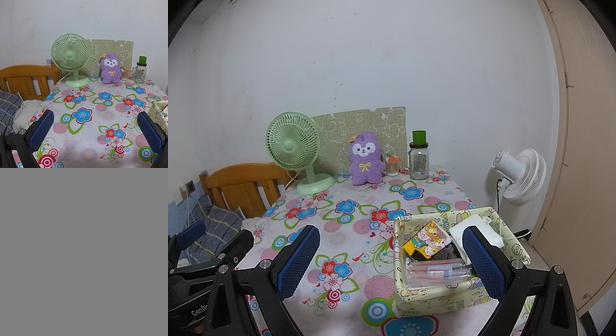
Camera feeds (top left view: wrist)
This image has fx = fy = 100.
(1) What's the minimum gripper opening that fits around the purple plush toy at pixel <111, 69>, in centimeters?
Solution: 13 centimeters
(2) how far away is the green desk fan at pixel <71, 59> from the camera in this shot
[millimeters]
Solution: 512 millimeters
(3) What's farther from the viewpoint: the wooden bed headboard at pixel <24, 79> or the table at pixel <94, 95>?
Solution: the wooden bed headboard
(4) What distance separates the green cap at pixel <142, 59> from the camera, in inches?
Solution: 24 inches
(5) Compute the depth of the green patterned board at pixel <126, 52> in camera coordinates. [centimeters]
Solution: 72 centimeters
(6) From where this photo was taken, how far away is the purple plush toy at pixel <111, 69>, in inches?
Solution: 25 inches
